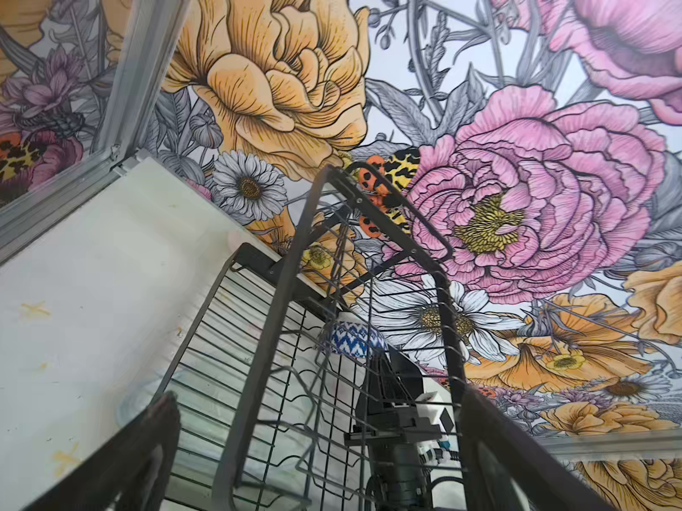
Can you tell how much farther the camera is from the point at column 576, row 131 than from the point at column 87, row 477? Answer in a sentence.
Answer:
It's 28.7 centimeters deeper.
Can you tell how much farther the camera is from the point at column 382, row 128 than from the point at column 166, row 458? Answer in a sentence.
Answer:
It's 28.8 centimeters deeper.
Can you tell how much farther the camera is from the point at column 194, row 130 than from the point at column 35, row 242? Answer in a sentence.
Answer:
It's 13.0 centimeters deeper.
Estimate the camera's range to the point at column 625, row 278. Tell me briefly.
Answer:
Maybe 46.7 centimeters.
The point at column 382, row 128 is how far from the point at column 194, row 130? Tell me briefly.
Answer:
27.9 centimeters
